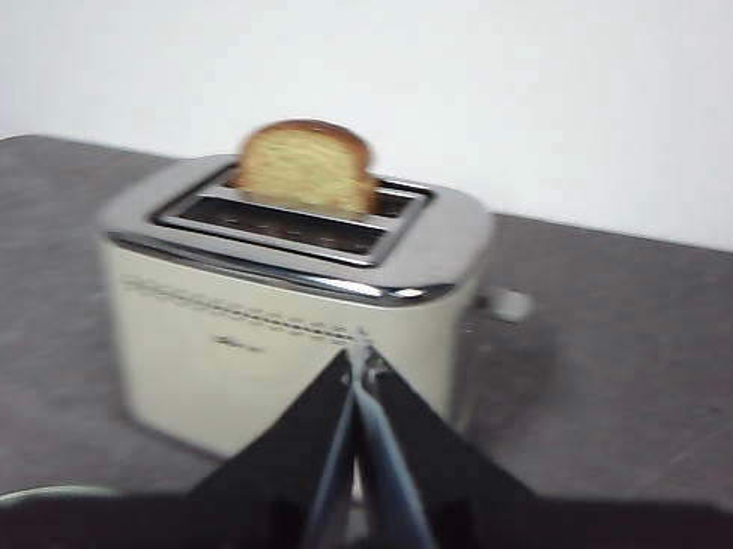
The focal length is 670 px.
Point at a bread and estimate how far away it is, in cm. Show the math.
Location: (295, 162)
Edge pixels: (243, 152), (367, 172)
Size in the image = √((367 - 243)² + (172 - 152)²) = 126 px
Real size ≈ 8.7 cm
Distance = focal length × real size / size in the image = 670 × 8.7 / 126 = 46.3 cm
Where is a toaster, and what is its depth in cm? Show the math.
Location: (238, 293)
Edge pixels: (108, 289), (456, 338)
Size in the image = √((456 - 108)² + (338 - 289)²) = 351 px
Real size ≈ 22.5 cm
Distance = focal length × real size / size in the image = 670 × 22.5 / 351 = 42.9 cm
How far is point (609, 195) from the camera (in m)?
0.780
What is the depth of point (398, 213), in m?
0.441
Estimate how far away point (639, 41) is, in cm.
69.6
